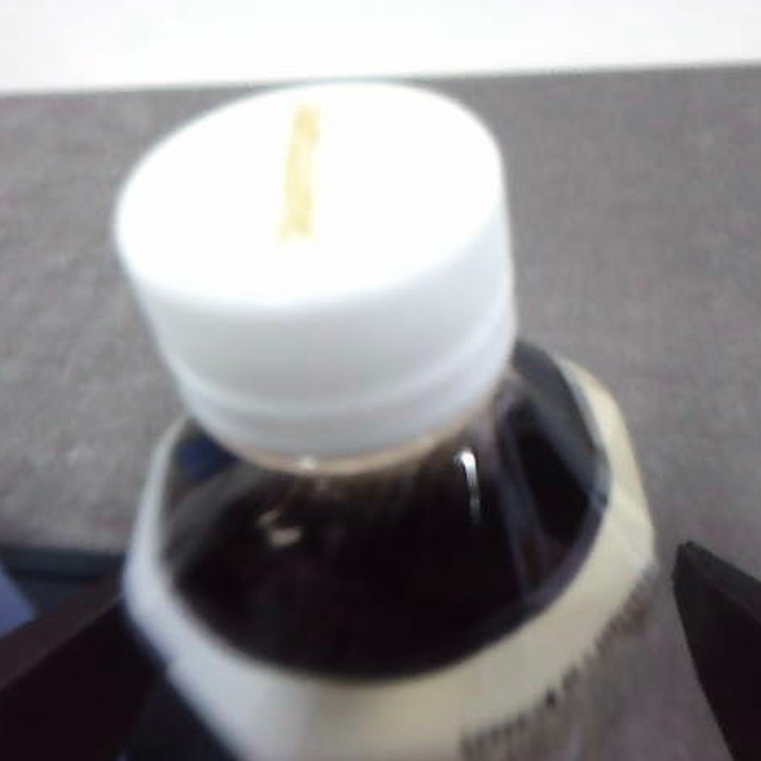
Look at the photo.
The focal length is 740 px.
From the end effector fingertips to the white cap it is 8cm.
